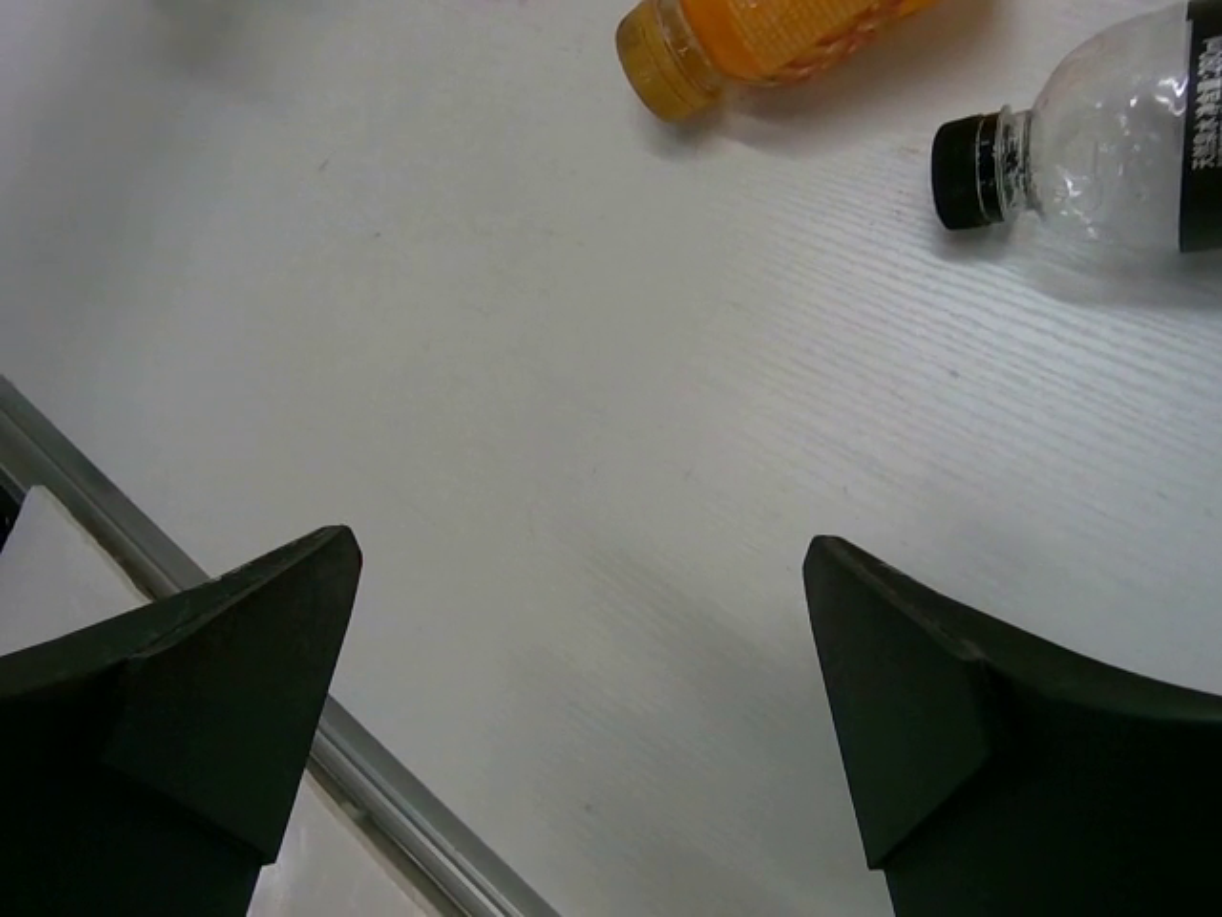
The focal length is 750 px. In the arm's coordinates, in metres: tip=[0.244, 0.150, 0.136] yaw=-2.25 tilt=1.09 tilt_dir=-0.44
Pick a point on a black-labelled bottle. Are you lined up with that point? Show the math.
Black-labelled bottle: pixel (1114, 153)
Spot straight below the gripper: (743, 566)
Error right in the image ≈ 0.112 m
Error up in the image ≈ 0.102 m
Image right, in the arm's axes = (cos(yaw), sin(yaw)) = (cos(-2.25), sin(-2.25)) = (-0.628, -0.778)
Image up, in the arm's axes = (-sin(yaw), cos(yaw)) = (0.778, -0.628)
Move = error right × image right + error up × image up = 0.112 × (-0.628, -0.778) + 0.102 × (0.778, -0.628) = (0.009, -0.151) m
Goal = tip + move = (0.244, 0.150) + (0.009, -0.151) = (0.253, -0.001) m
Length of the move = √(0.009² + (-0.151)²) = 0.151 m
Lined up (within 0.02 m)? 0.151 ≥ 0.02, so no
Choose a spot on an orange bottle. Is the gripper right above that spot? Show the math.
Orange bottle: pixel (684, 48)
Spot straight below the gripper: (743, 566)
Error right in the image ≈ -0.003 m
Error up in the image ≈ 0.170 m
Image right, in the arm's axes = (cos(yaw), sin(yaw)) = (cos(-2.25), sin(-2.25)) = (-0.628, -0.778)
Image up, in the arm's axes = (-sin(yaw), cos(yaw)) = (0.778, -0.628)
Move = error right × image right + error up × image up = -0.003 × (-0.628, -0.778) + 0.170 × (0.778, -0.628) = (0.134, -0.104) m
Goal = tip + move = (0.244, 0.150) + (0.134, -0.104) = (0.378, 0.046) m
Length of the move = √(0.134² + (-0.104)²) = 0.170 m
Lined up (within 0.02 m)? 0.170 ≥ 0.02, so no
